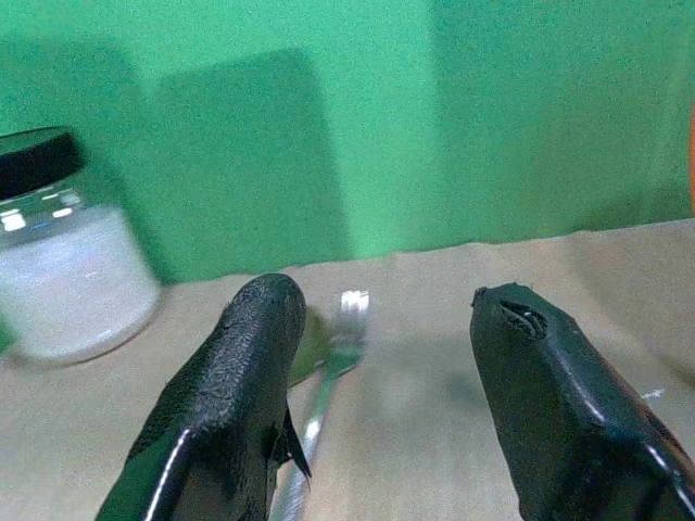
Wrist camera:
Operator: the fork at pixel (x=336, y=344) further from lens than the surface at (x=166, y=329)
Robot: No
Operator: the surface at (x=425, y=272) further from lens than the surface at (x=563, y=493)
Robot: Yes
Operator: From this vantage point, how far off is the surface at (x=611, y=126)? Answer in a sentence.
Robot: The camera is 13.1 inches from the surface at (x=611, y=126).
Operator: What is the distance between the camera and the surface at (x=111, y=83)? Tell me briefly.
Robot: 12.9 inches, roughly.
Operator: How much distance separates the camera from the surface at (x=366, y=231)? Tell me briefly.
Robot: About 15.2 inches from the camera.
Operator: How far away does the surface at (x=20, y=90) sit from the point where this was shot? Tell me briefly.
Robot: Around 13.1 inches.
